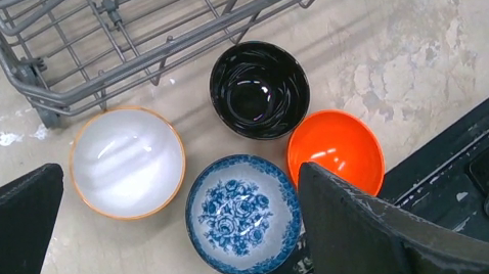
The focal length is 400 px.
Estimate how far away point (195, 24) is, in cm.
50.3
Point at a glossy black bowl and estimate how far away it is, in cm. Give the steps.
Location: (259, 83)
Edge pixels: (210, 90), (309, 90)
Apparent size = 309 - 210 = 99 px
True size ~ 11.1 cm
Depth = focal length * true size / apparent size = 400 * 11.1 / 99 = 44.8 cm
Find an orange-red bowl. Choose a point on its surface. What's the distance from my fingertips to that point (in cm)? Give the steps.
Where the fingertips would meet: at (179, 171), depth ~ 14.8 cm
Orange-red bowl: at (334, 139), depth ~ 46.0 cm
Ahead = object depth - fingertip depth = 46.0 - 14.8 = 31.2 cm
Right of the fingertips ~ 16.2 cm
Down from the fingertips ~ 1.6 cm
Straight-line distance = sqrt(ahead**2 + right**2 + down**2) = sqrt(31.2**2 + 16.2**2 + 1.6**2) = 35.2 cm
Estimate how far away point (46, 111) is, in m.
0.42
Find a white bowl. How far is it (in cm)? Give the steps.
Location: (127, 157)
Edge pixels: (70, 164), (185, 164)
Apparent size = 185 - 70 = 115 px
True size ~ 11.6 cm
Depth = focal length * true size / apparent size = 400 * 11.6 / 115 = 40.3 cm
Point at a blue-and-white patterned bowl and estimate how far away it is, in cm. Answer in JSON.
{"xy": [242, 214], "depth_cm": 43.9}
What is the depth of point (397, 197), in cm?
49.1
